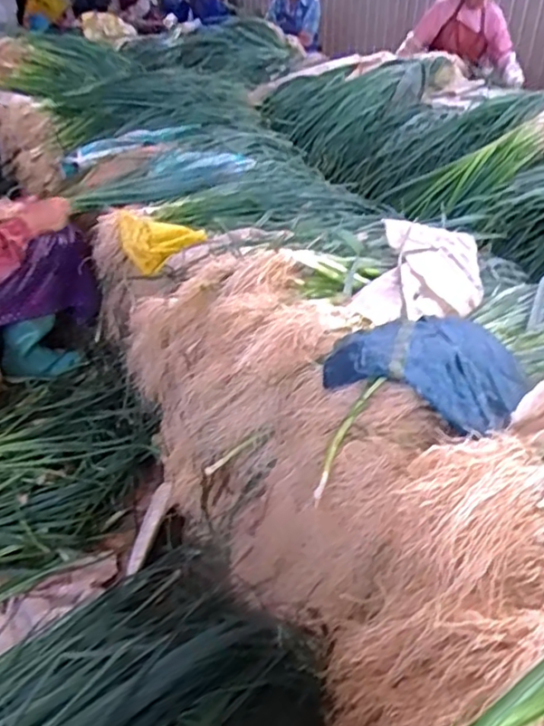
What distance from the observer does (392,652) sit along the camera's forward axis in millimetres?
570

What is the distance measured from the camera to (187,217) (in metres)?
1.596

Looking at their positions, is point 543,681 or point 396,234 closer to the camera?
point 543,681

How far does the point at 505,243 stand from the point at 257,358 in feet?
3.718

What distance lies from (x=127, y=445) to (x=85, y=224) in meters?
0.671

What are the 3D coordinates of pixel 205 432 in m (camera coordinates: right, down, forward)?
(-0.113, 0.117, 1.024)

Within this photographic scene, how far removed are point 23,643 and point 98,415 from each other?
58.1 cm

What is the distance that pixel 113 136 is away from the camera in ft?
7.032

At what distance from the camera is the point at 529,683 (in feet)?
1.284

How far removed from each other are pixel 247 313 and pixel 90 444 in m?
0.631

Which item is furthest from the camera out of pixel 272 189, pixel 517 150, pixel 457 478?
pixel 517 150

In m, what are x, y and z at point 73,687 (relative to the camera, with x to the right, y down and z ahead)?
(-0.271, 0.443, 0.821)

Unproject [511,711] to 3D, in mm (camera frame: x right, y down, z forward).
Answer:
(156, 226, 389)

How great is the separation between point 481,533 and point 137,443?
0.916m

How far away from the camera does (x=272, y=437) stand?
931 millimetres

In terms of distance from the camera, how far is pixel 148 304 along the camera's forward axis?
46.06 inches

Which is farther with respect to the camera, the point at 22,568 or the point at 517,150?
the point at 517,150

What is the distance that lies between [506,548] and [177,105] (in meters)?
2.075

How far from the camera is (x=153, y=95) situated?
2291mm

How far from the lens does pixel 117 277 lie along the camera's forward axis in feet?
5.007

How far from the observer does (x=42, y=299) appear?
64.34 inches

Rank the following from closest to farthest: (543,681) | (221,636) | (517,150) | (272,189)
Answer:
(543,681), (221,636), (272,189), (517,150)

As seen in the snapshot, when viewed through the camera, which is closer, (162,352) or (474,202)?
(162,352)
